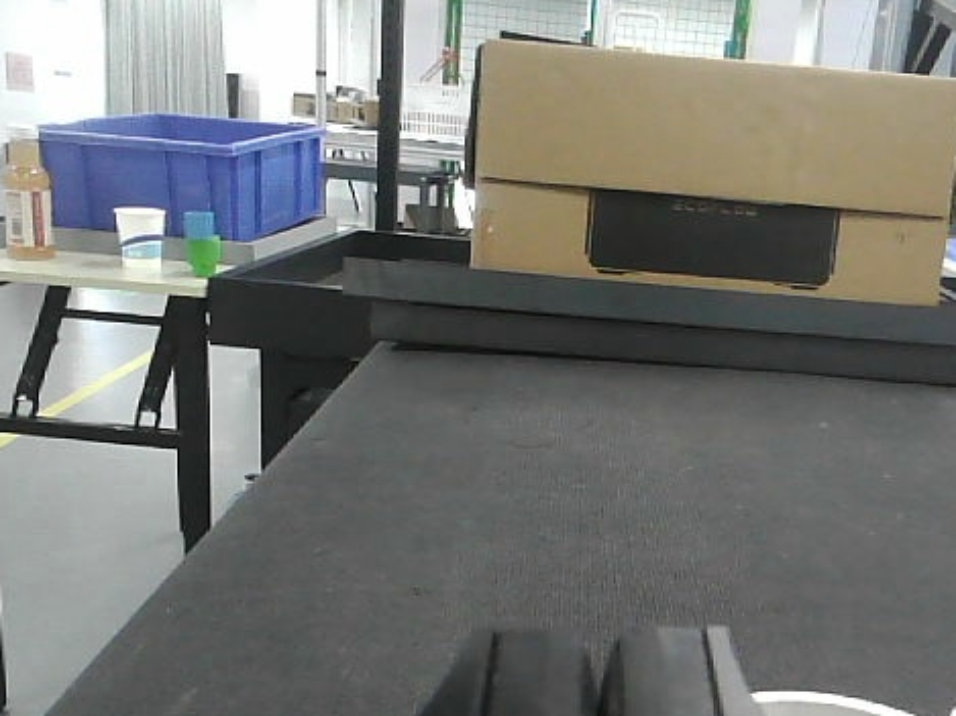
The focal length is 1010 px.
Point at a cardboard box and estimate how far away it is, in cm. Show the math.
Position in the image: (624, 166)
Opposite edges: (476, 153), (951, 193)
Size in the image = √((951 − 476)² + (193 − 153)²) = 477 px
Physical size ≈ 45.5 cm
Depth = focal length × physical size / size in the image = 1010 × 45.5 / 477 = 96.3 cm
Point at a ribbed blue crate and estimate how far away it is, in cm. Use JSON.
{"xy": [247, 172], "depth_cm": 152.3}
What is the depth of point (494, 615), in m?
0.485
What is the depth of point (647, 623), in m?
0.487
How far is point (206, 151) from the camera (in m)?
1.454
